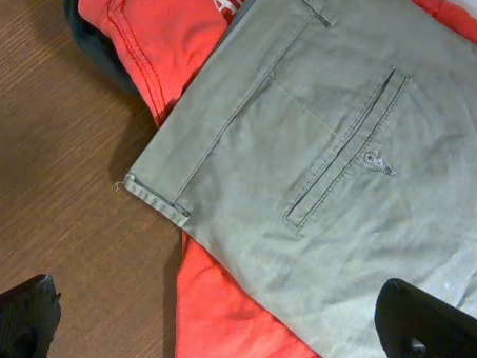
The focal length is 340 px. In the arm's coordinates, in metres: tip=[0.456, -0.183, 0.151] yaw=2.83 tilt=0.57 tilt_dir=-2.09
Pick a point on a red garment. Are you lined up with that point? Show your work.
Red garment: pixel (158, 17)
Going straight down, the gripper lands at: (190, 244)
Gap right in the image ≈ -0.025 m
Gap up in the image ≈ 0.144 m
Image right, in the arm's axes = (cos(yaw), sin(yaw)) = (cos(2.83), sin(2.83)) = (-0.952, 0.307)
Image up, in the arm's axes = (-sin(yaw), cos(yaw)) = (-0.307, -0.952)
Move = gap right × image right + gap up × image up = -0.025 × (-0.952, 0.307) + 0.144 × (-0.307, -0.952) = (-0.020, -0.145) m
Goal = tip + move = (0.456, -0.183) + (-0.020, -0.145) = (0.436, -0.328) m
Length of the move = √((-0.020)² + (-0.145)²) = 0.146 m
Lined up (within 0.02 m)? 0.146 ≥ 0.02, so no
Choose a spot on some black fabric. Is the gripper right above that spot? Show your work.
Black fabric: pixel (95, 43)
Going straight down, the gripper lands at: (190, 244)
Gap right in the image ≈ -0.064 m
Gap up in the image ≈ 0.127 m
Image right, in the arm's axes = (cos(yaw), sin(yaw)) = (cos(2.83), sin(2.83)) = (-0.952, 0.307)
Image up, in the arm's axes = (-sin(yaw), cos(yaw)) = (-0.307, -0.952)
Move = gap right × image right + gap up × image up = -0.064 × (-0.952, 0.307) + 0.127 × (-0.307, -0.952) = (0.022, -0.141) m
Goal = tip + move = (0.456, -0.183) + (0.022, -0.141) = (0.478, -0.324) m
Length of the move = √(0.022² + (-0.141)²) = 0.143 m
Lined up (within 0.02 m)? 0.143 ≥ 0.02, so no
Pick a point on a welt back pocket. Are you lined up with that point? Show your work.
Welt back pocket: pixel (329, 172)
Going straight down, the gripper lands at: (190, 244)
Gap right in the image ≈ 0.094 m
Gap up in the image ≈ 0.052 m
Image right, in the arm's axes = (cos(yaw), sin(yaw)) = (cos(2.83), sin(2.83)) = (-0.952, 0.307)
Image up, in the arm's axes = (-sin(yaw), cos(yaw)) = (-0.307, -0.952)
Move = gap right × image right + gap up × image up = 0.094 × (-0.952, 0.307) + 0.052 × (-0.307, -0.952) = (-0.105, -0.021) m
Goal = tip + move = (0.456, -0.183) + (-0.105, -0.021) = (0.351, -0.204) m
Length of the move = √((-0.105)² + (-0.021)²) = 0.107 m
Lined up (within 0.02 m)? 0.107 ≥ 0.02, so no
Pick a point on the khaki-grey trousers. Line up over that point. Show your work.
Khaki-grey trousers: pixel (348, 161)
Going straight down, the gripper lands at: (190, 244)
Gap right in the image ≈ 0.107 m
Gap up in the image ≈ 0.060 m
Image right, in the arm's axes = (cos(yaw), sin(yaw)) = (cos(2.83), sin(2.83)) = (-0.952, 0.307)
Image up, in the arm's axes = (-sin(yaw), cos(yaw)) = (-0.307, -0.952)
Move = gap right × image right + gap up × image up = 0.107 × (-0.952, 0.307) + 0.060 × (-0.307, -0.952) = (-0.120, -0.024) m
Goal = tip + move = (0.456, -0.183) + (-0.120, -0.024) = (0.336, -0.207) m
Length of the move = √((-0.120)² + (-0.024)²) = 0.122 m
Already lined up (within 0.02 m)? 0.122 ≥ 0.02, so no
